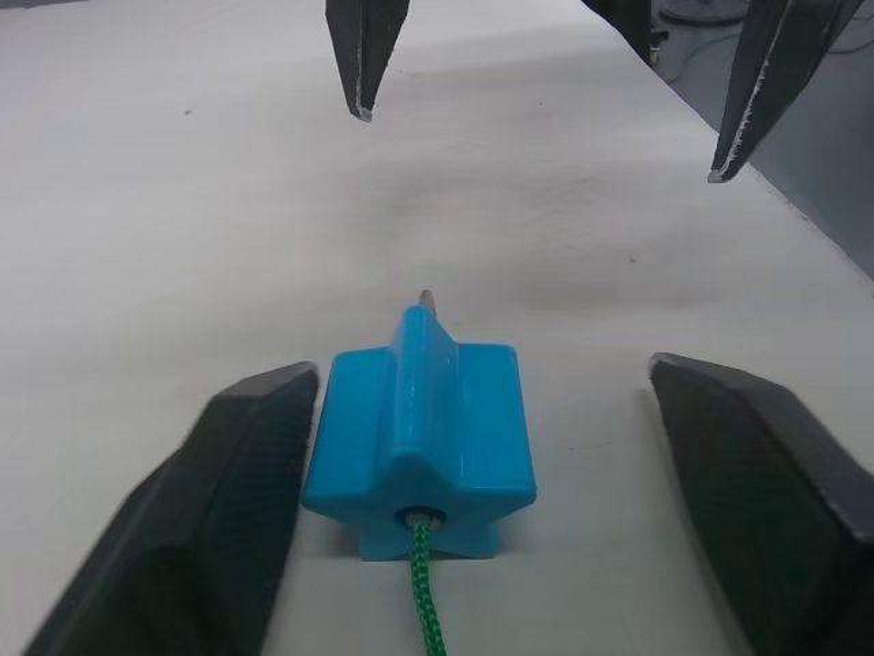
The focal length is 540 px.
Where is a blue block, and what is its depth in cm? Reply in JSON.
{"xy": [424, 413], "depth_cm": 7.3}
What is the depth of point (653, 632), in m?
0.08
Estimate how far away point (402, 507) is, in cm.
7.5
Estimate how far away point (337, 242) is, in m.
0.15
